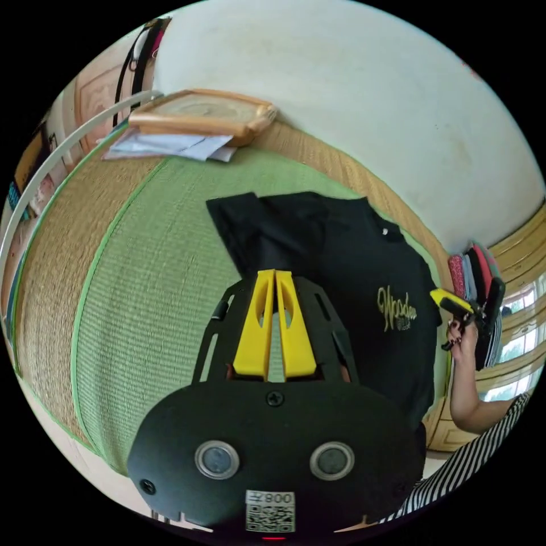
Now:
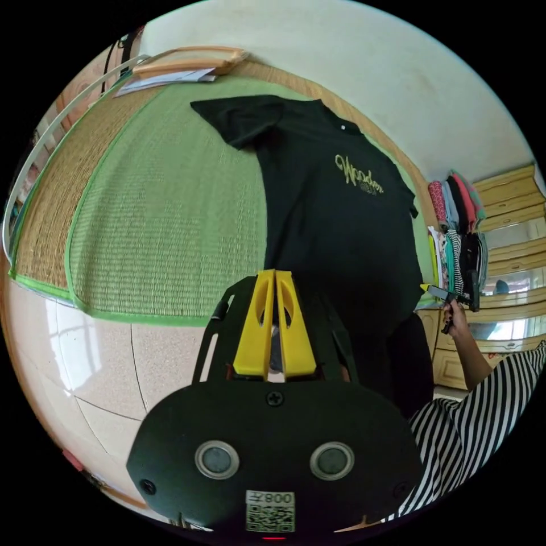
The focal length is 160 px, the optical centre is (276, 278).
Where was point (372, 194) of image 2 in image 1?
[405, 334]
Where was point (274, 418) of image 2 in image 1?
on the gripper
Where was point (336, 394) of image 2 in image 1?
on the gripper
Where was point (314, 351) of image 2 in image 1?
on the gripper
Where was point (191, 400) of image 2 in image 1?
on the gripper
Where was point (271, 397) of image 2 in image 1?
on the gripper
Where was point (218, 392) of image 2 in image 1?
on the gripper
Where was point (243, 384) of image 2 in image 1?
on the gripper
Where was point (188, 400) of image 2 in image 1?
on the gripper
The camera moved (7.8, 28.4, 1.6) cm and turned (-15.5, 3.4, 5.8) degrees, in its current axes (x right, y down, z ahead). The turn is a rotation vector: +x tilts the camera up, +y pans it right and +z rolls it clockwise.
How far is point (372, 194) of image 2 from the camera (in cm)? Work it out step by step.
Same point in image 1: (405, 334)
Lens distortion: too large to triangulate
Depth by eye ~ 40.7 cm
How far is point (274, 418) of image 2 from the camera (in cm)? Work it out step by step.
Same point in image 1: it moves with the camera, so can't triangulate
Depth by eye ~ 4.1 cm
